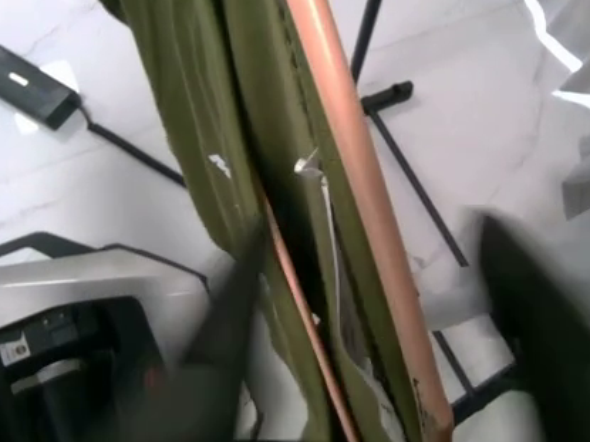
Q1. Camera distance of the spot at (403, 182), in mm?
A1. 1091 mm

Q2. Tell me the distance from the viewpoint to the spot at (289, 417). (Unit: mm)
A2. 958 mm

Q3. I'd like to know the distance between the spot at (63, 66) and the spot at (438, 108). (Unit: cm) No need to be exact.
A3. 91 cm

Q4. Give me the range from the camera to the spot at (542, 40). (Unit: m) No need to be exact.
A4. 1.25 m

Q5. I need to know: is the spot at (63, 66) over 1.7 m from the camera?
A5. no

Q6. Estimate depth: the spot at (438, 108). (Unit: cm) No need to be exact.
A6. 116 cm

